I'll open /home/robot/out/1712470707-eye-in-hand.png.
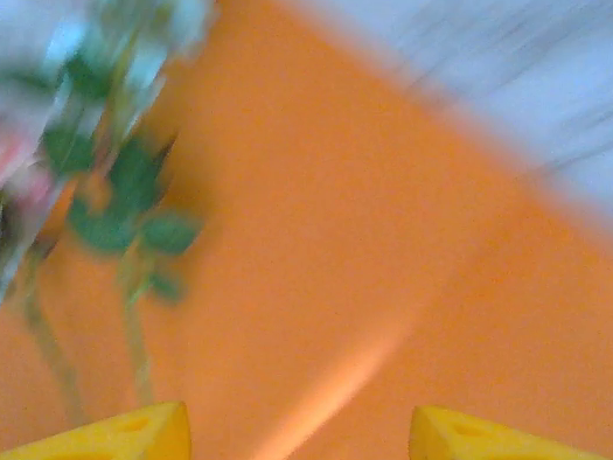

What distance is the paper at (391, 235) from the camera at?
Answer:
approximately 0.239 meters
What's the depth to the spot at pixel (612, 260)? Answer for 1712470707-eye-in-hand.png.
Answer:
approximately 0.193 meters
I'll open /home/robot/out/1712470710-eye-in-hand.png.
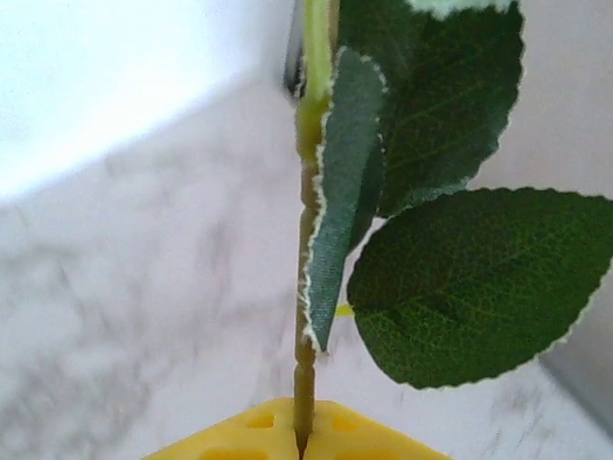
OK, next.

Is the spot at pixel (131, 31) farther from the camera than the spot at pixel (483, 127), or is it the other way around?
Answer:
the spot at pixel (131, 31)
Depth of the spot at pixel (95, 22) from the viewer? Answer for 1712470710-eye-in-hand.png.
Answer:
approximately 0.283 meters
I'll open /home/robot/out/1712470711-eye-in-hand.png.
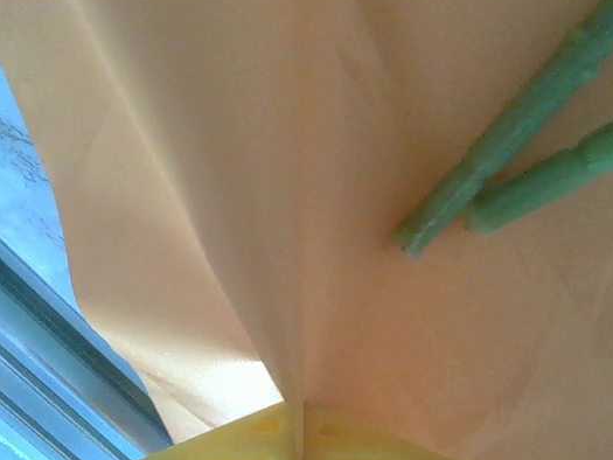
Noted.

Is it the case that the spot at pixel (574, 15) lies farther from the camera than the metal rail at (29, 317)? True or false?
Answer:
false
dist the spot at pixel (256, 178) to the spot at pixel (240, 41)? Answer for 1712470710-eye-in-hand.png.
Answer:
approximately 0.115 meters
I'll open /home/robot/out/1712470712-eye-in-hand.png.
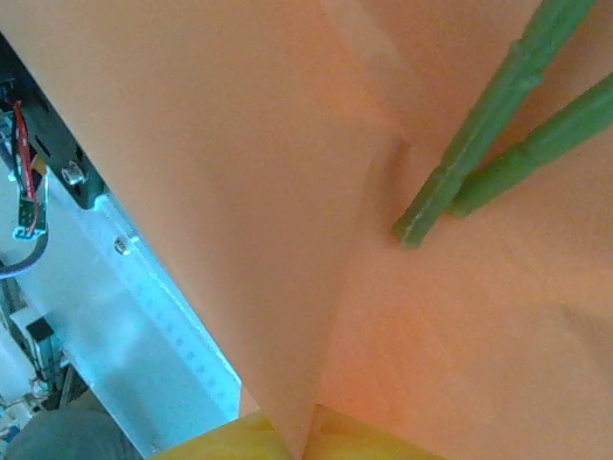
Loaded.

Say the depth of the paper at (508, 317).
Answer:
approximately 0.114 meters
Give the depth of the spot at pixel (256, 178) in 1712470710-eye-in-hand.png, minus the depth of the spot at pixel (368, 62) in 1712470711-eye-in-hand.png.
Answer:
0.310 meters
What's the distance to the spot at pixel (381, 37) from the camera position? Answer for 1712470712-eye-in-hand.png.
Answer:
approximately 0.105 meters
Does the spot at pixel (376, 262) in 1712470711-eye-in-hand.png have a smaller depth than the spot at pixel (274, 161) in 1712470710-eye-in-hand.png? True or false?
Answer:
true
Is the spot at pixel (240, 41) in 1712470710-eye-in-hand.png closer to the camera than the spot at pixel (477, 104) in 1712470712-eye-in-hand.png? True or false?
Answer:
false
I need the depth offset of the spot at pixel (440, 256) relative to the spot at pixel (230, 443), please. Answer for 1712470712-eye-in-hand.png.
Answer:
approximately 0.046 meters
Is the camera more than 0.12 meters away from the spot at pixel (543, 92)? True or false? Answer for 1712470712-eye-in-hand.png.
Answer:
false
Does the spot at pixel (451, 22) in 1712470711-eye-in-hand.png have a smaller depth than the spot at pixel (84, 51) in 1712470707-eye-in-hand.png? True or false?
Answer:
true
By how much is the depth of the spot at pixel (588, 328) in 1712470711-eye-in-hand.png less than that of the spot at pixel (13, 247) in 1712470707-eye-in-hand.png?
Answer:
0.319 meters
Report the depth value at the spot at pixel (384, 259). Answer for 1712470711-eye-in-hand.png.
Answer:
approximately 0.088 meters
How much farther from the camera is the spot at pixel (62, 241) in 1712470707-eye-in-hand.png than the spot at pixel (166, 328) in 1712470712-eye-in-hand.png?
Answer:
0.066 meters
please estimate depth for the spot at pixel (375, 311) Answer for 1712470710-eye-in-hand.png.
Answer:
approximately 0.101 meters
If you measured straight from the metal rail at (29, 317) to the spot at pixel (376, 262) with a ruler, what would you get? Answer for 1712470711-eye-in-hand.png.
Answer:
approximately 0.128 meters
